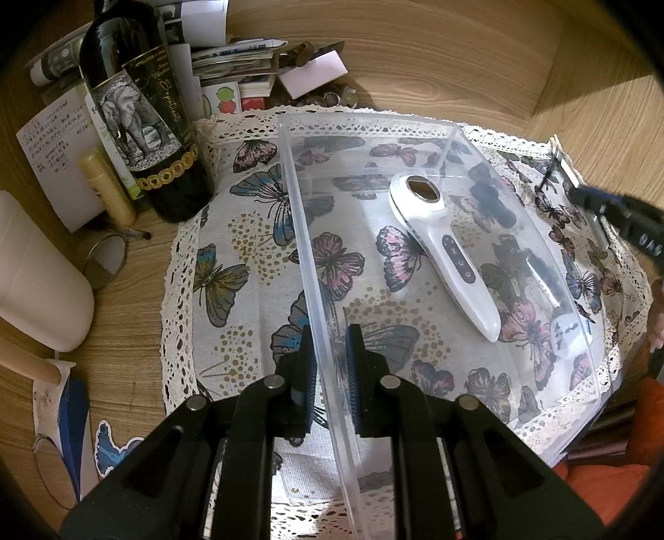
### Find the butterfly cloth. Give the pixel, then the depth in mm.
(233, 258), 188 mm

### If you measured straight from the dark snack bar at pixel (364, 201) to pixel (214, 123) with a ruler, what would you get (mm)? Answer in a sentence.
I don't see any dark snack bar in this image.

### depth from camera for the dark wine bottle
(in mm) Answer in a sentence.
The depth of the dark wine bottle is 114 mm.

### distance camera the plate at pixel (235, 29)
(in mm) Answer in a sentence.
I don't see any plate in this image.

